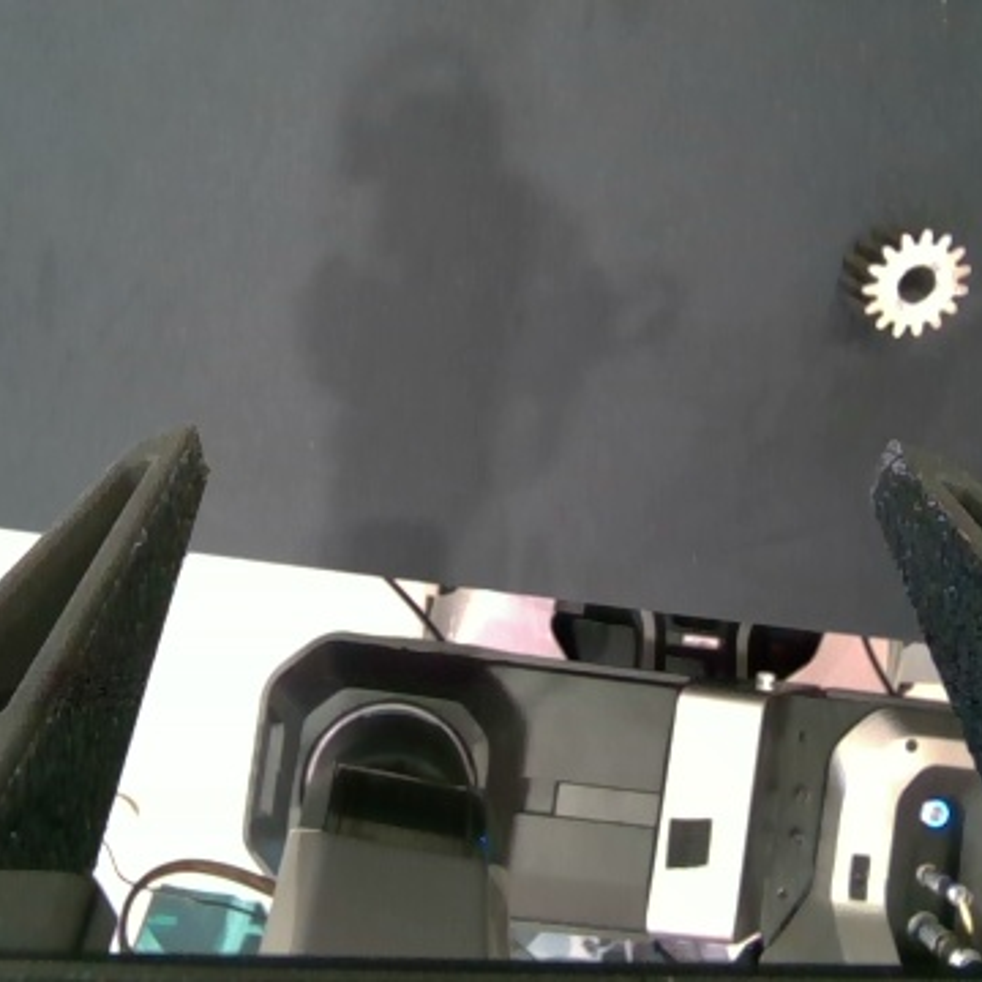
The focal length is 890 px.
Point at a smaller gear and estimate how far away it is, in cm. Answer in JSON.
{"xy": [906, 274], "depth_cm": 35.5}
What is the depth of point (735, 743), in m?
0.505
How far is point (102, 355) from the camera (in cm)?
38.1
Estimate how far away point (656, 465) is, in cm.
40.4
